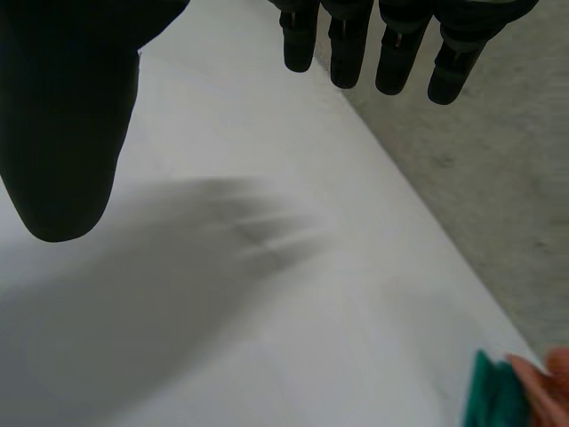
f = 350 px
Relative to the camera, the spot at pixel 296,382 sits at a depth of 194 millimetres.
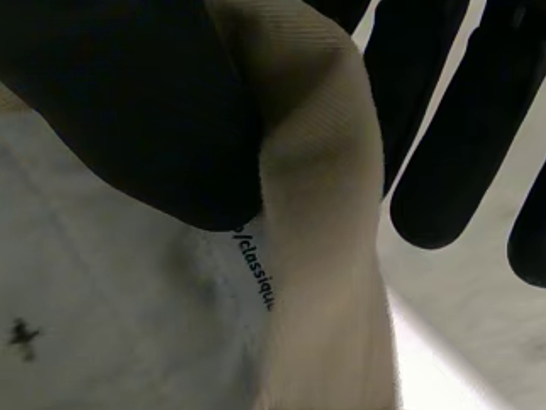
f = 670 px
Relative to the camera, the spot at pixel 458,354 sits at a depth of 665 millimetres.
